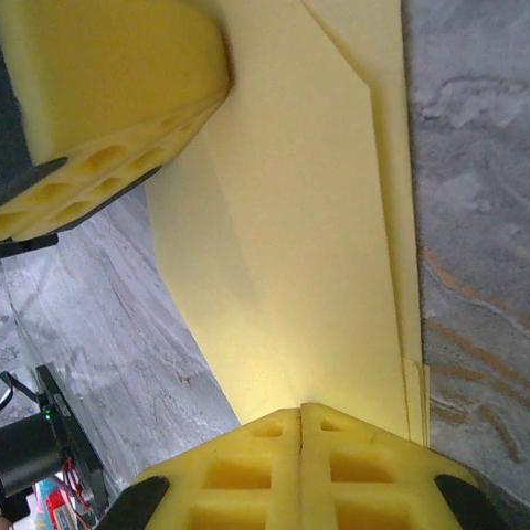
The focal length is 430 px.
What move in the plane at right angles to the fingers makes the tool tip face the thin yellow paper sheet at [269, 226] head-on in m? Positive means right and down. (-0.01, -0.04)
